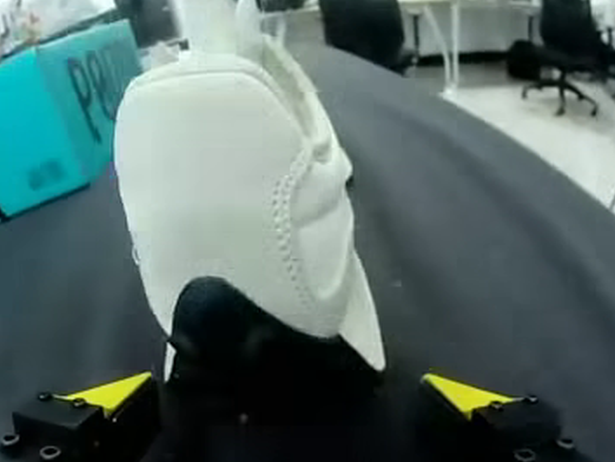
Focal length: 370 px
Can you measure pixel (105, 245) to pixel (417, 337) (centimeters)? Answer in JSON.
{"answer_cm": 21.7}
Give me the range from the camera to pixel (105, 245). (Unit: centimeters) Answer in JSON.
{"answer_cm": 23.8}
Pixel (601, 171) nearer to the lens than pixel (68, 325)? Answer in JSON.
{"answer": false}
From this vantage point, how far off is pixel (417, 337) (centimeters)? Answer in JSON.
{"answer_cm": 14.8}
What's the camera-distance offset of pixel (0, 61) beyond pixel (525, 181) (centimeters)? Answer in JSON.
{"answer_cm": 189.4}
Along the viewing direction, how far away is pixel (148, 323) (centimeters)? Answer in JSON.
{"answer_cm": 17.5}
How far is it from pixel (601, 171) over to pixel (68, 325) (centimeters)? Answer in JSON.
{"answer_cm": 227.6}
